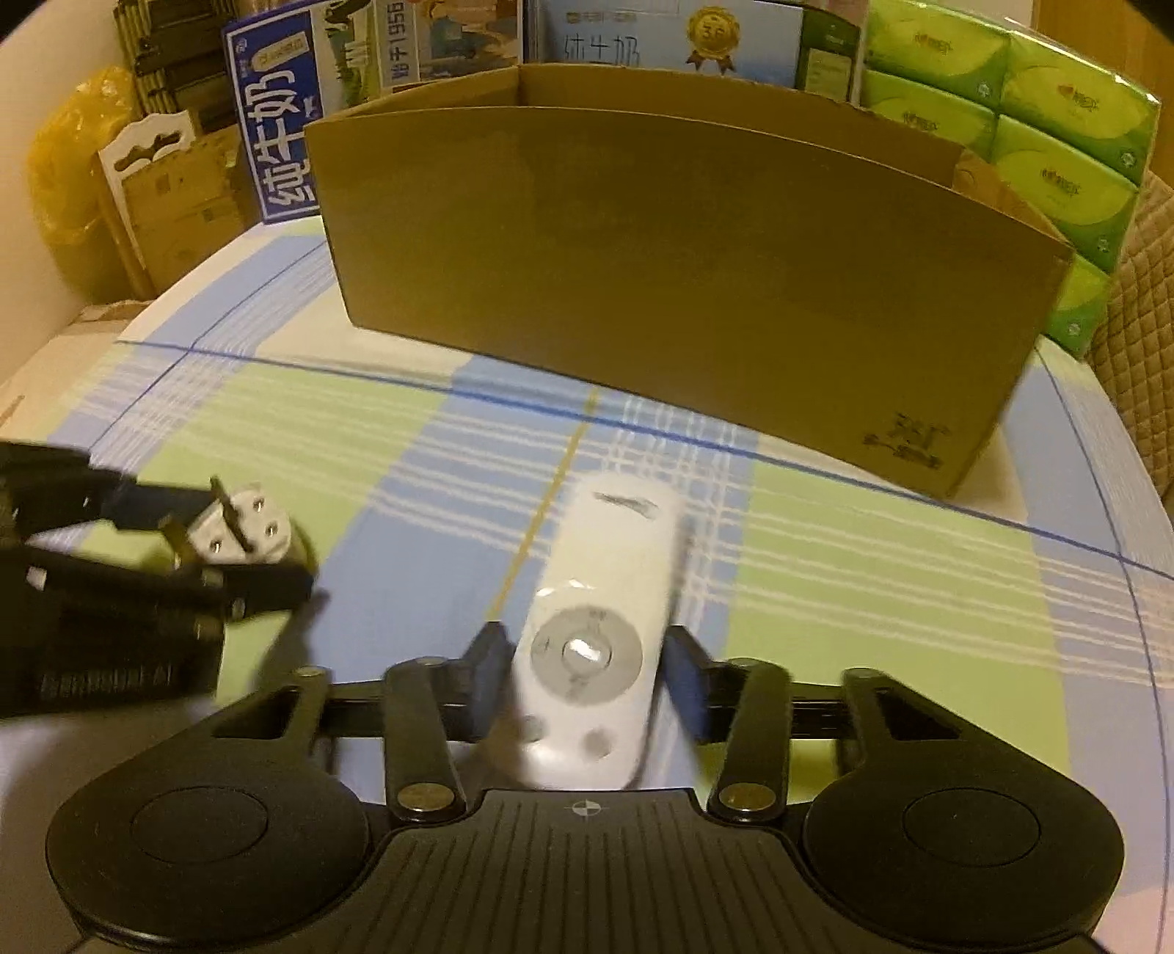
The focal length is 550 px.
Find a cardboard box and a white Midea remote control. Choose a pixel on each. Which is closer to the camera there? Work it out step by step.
Cardboard box: pixel (845, 289), depth ≈ 16.4 cm
White Midea remote control: pixel (572, 726), depth ≈ 12.0 cm
Comparison: 12.0 < 16.4
Answer: white Midea remote control
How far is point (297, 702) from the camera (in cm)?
7.6
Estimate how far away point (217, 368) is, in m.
0.274
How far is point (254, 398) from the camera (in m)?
0.252
